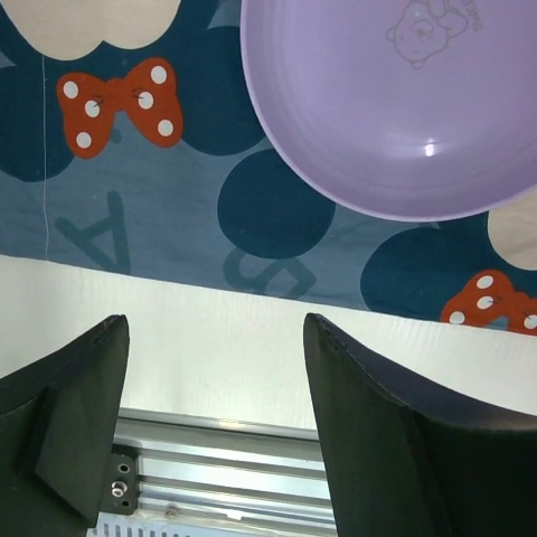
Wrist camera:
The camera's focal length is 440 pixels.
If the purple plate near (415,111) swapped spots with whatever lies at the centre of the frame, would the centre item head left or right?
right

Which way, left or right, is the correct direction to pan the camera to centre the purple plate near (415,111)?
right

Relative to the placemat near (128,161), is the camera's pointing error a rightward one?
yes

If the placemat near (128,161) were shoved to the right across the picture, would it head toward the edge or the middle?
the middle

